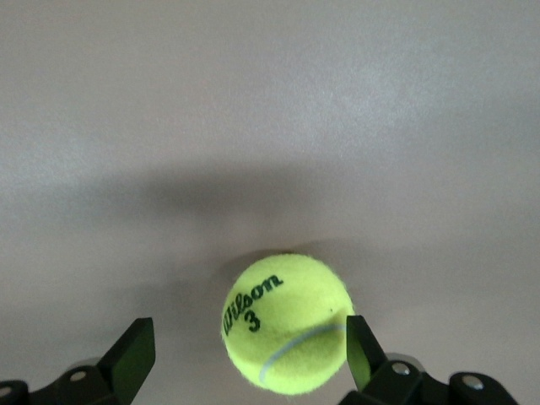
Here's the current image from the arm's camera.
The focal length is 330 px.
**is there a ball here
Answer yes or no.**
yes

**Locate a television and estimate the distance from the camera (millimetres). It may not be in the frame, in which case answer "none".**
none

